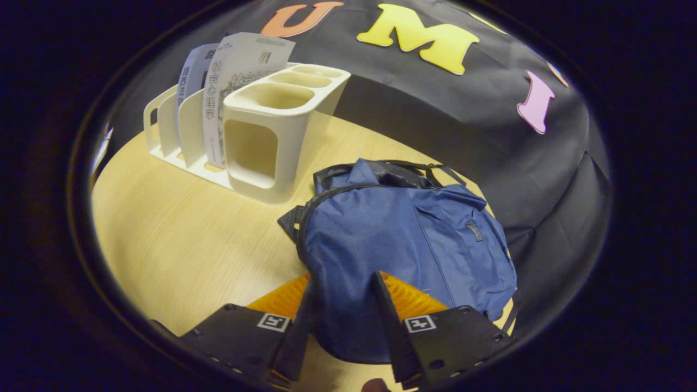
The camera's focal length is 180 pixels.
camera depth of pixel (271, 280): 19.1 centimetres.
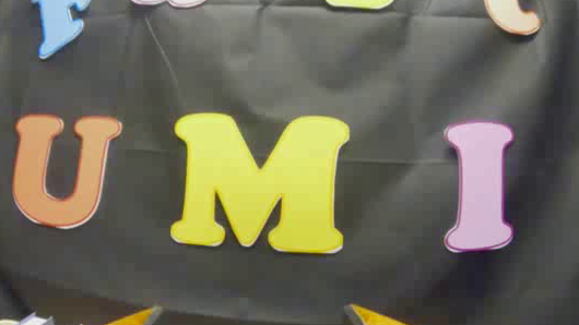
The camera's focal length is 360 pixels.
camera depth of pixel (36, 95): 77.4 centimetres.
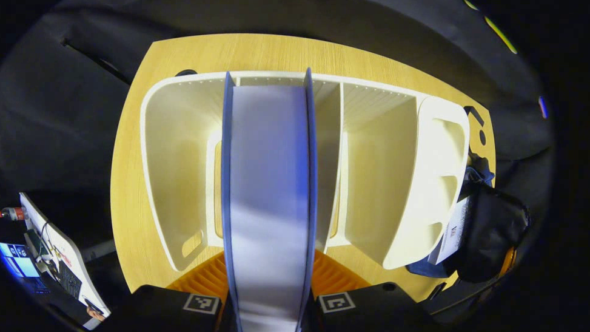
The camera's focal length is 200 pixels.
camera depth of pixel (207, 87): 13.4 centimetres.
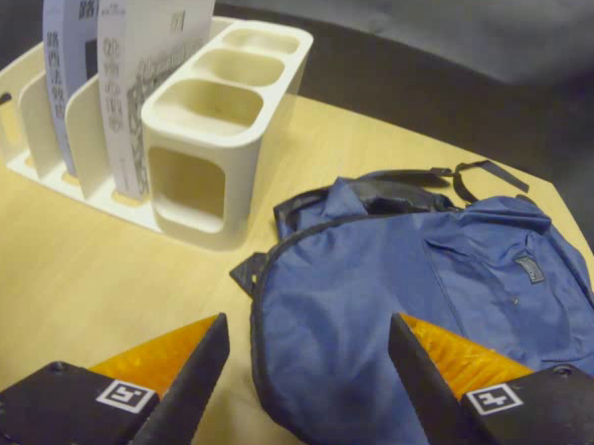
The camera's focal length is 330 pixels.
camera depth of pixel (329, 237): 33.8 centimetres.
